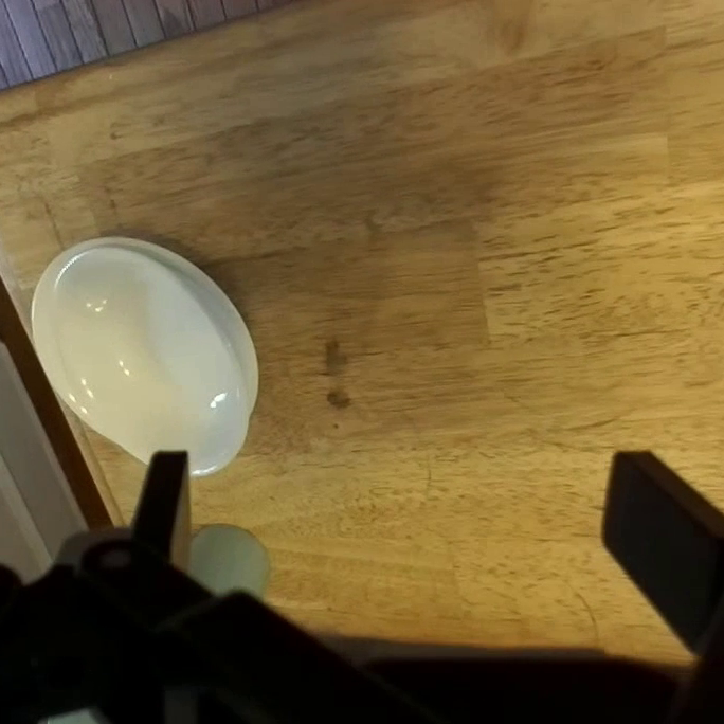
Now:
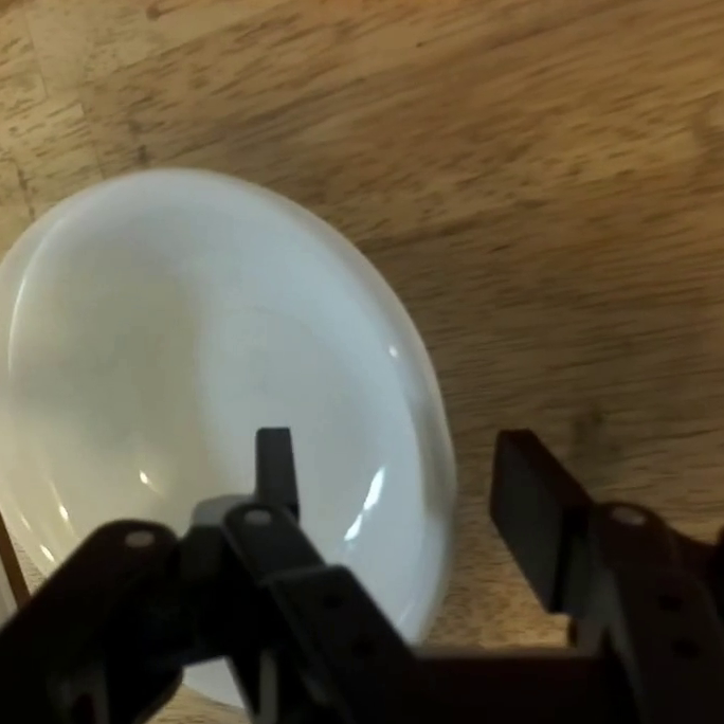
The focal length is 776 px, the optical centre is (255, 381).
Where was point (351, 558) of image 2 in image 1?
[221, 409]
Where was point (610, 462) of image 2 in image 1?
[343, 363]
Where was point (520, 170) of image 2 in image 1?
[294, 232]
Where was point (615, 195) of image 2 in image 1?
[336, 247]
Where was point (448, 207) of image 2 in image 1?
[264, 245]
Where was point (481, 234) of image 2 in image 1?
[279, 259]
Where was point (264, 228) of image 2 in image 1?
[170, 269]
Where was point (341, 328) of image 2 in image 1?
[210, 310]
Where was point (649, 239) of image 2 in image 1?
[351, 268]
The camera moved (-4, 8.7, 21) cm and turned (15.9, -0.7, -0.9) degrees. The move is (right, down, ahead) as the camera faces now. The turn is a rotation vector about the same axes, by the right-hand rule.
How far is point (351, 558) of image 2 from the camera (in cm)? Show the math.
Match in image 1: (221, 409)
Lens distortion: small
With the camera's turn undone = (221, 409) rotated by (-15.9, 0.7, 0.9) degrees = (227, 632)
Parallax in x = 227 - 351 = -124 px
Pixels from centre = 227 - 255 = -28 px
Depth = (focal length * move right - pixels from centre * move ahead) / parallax = (776 * (-4) - (-28) * 21) / (-124) = (-3104 - (-588)) / (-124) = -2516 / (-124) = 20.3 cm
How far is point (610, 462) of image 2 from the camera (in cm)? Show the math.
Match in image 1: (343, 363)
Lens distortion: small
With the camera's turn undone = (343, 363) rotated by (-15.9, 0.7, 0.9) degrees = (354, 584)
Parallax in x = 354 - 610 = -256 px
Pixels from centre = 354 - 255 = 99 px
Depth = (focal length * move right - pixels from centre * move ahead) / parallax = (776 * (-4) - 99 * 21) / (-256) = (-3104 - 2079) / (-256) = -5183 / (-256) = 20.2 cm
